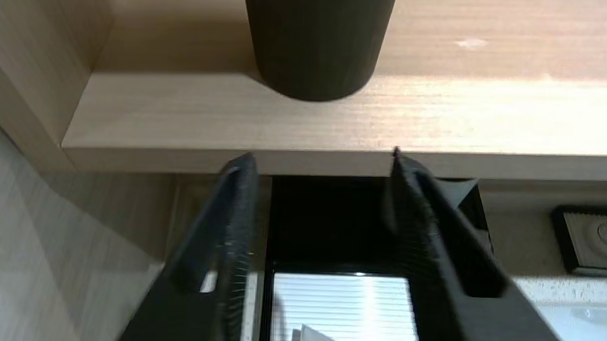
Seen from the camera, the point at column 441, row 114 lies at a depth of 192 mm.
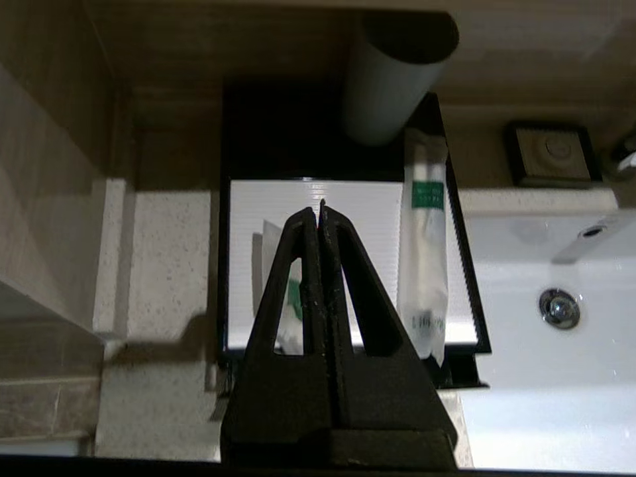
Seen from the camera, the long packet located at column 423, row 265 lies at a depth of 359 mm.
